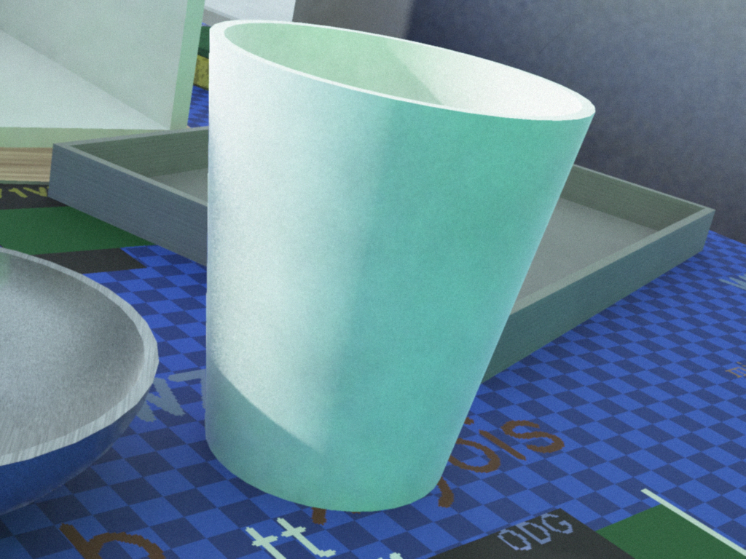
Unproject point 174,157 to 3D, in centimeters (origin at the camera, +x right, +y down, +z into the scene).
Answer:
(-8.5, -5.2, 46.7)

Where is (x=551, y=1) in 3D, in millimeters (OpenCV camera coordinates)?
(131, -204, 800)

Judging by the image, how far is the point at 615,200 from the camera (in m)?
0.55

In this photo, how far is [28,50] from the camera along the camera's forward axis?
612 mm

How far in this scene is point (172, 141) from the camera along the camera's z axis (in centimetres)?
46.2

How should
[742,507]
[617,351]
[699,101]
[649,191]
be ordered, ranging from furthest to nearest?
[699,101] → [649,191] → [617,351] → [742,507]

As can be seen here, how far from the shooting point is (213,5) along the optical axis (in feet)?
5.42

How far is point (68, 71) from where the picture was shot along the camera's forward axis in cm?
58.2

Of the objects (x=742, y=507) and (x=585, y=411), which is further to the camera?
(x=585, y=411)

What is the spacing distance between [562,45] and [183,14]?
0.38 m

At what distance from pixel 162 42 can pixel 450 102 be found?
259 mm

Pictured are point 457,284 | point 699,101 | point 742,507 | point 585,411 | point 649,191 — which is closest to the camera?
point 457,284

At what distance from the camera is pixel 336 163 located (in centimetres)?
21.5

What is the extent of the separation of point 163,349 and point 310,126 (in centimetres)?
12.2

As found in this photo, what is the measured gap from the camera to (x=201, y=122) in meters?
0.58

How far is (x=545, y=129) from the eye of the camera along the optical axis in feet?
0.72

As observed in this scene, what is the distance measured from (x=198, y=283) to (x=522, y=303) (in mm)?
108

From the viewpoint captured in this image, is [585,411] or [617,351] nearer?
[585,411]

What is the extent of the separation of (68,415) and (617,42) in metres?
0.60

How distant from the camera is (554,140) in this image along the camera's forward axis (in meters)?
0.22

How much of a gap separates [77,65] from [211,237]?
0.36 meters

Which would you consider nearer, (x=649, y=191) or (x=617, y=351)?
(x=617, y=351)

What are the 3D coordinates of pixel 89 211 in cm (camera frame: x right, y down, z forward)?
(-10.6, -2.5, 40.8)
